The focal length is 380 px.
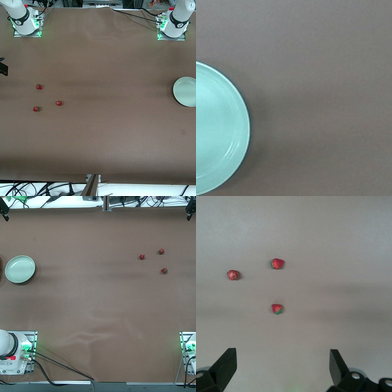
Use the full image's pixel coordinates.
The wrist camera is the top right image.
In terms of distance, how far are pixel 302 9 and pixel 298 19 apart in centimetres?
1.4

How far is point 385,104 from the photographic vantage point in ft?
1.908

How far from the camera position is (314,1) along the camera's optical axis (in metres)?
0.534

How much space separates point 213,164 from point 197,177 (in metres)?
0.030

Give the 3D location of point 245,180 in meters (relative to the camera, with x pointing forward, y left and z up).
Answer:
(0.568, 0.072, -0.124)

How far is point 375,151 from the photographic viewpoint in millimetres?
593

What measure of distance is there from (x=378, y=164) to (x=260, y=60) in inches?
9.33

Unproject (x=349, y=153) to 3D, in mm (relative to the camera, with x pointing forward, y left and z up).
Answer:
(587, -80, -83)

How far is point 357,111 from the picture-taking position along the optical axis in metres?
0.576

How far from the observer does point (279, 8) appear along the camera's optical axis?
528 millimetres

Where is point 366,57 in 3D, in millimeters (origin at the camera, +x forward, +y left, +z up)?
(563, -99, 56)

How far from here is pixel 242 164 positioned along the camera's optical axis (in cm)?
56.2

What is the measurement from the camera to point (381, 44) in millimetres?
563

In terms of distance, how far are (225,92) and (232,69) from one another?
3.4 centimetres

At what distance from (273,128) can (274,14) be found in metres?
0.161

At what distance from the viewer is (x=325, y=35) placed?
0.546 m

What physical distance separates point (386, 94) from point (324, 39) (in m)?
0.123

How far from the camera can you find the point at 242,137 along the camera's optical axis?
534 mm
